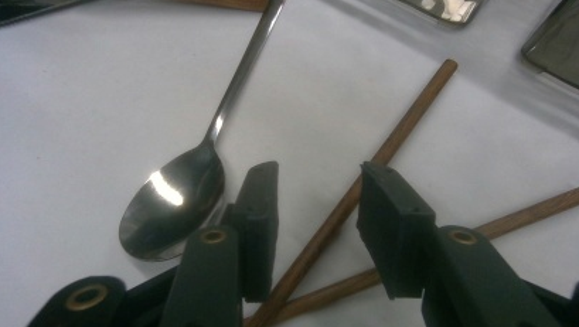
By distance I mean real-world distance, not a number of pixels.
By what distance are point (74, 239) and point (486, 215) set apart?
0.553 ft

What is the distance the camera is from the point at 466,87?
151 mm

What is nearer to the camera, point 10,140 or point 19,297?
point 19,297

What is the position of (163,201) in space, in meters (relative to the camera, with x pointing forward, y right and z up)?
(0.114, -0.047, -0.014)

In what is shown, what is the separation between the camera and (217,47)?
16.4 centimetres

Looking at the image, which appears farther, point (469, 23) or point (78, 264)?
point (469, 23)

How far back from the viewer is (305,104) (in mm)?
148

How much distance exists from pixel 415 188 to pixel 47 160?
0.538 ft

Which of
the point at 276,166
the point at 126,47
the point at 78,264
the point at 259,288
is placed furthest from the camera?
the point at 126,47

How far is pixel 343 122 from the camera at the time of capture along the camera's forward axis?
5.67 inches

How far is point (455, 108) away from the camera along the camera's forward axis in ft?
0.480

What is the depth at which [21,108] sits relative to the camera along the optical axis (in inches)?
5.90

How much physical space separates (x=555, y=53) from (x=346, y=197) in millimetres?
120

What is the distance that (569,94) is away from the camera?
0.148 meters

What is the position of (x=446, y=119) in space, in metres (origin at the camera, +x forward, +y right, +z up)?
(0.144, 0.074, 0.021)

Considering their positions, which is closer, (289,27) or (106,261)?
(106,261)

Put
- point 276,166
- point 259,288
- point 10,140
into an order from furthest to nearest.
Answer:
1. point 10,140
2. point 276,166
3. point 259,288

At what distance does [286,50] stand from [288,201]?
83 mm

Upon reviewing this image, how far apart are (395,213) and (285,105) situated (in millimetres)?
91

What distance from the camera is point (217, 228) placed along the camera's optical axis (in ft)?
0.230

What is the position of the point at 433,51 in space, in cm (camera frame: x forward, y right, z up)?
(16.1, 7.6, 5.9)

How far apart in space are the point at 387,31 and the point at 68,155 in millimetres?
170

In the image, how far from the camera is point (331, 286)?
11.4cm
